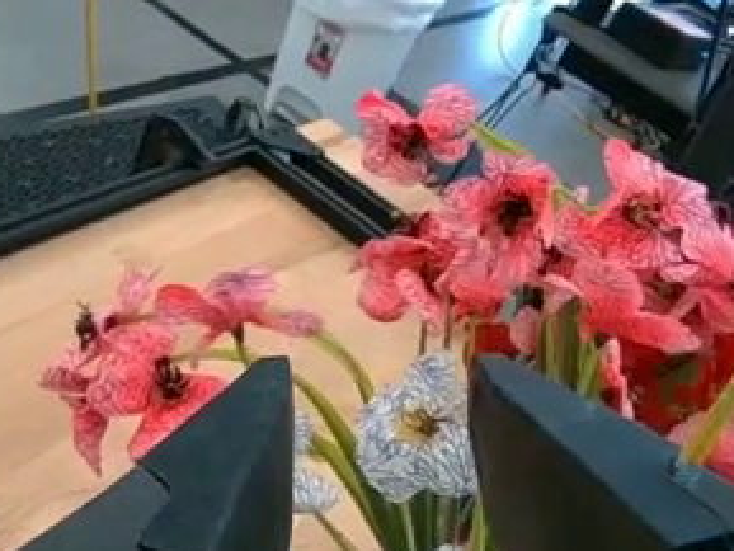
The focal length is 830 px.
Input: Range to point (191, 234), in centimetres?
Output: around 74.2 centimetres
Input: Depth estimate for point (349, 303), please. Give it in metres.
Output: around 0.762 metres
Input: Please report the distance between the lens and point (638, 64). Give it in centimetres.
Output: around 128.7 centimetres
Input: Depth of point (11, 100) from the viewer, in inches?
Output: around 90.1 inches
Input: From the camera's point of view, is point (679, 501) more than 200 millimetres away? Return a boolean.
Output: false
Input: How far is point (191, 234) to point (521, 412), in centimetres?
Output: around 67.9 centimetres
